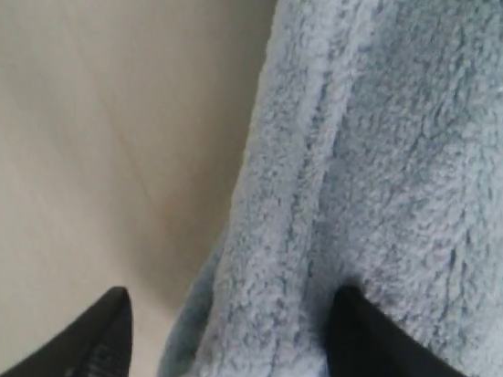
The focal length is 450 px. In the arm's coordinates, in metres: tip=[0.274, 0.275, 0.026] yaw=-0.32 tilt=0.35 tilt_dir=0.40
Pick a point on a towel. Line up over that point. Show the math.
Towel: pixel (385, 175)
Going straight down, the gripper lands at: (234, 319)
Gap right in the picture: about 0.035 m
Gap up in the picture: about 0.039 m
Picture right, in the arm's axes = (cos(yaw), sin(yaw)) = (cos(-0.32), sin(-0.32)) = (0.949, -0.315)
Picture up, in the arm's axes = (-sin(yaw), cos(yaw)) = (0.315, 0.949)
Move = gap right * picture right + gap up * picture up = 0.035 * (0.949, -0.315) + 0.039 * (0.315, 0.949) = (0.045, 0.026) m
Target = tip + move = (0.274, 0.275) + (0.045, 0.026) = (0.319, 0.301) m
Distance to move = sqrt(0.045^2 + 0.026^2) = 0.052 m
Lined up before moving (within 0.02 m)? 0.052 >= 0.02, so no
